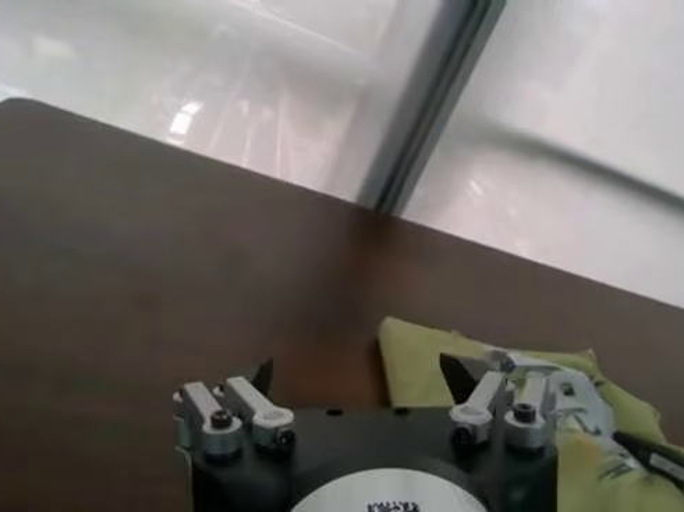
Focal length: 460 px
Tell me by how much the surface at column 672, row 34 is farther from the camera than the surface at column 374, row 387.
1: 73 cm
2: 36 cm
2: 36 cm
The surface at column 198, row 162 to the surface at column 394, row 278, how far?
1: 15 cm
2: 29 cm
2: 29 cm
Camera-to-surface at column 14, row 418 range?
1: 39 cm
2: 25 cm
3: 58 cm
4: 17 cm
2: 25 cm
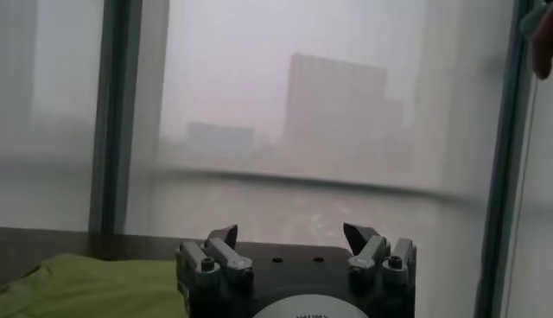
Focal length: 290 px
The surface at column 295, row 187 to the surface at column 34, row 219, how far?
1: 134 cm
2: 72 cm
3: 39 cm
2: 72 cm
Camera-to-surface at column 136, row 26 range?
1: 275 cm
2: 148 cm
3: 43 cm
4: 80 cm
4: 80 cm
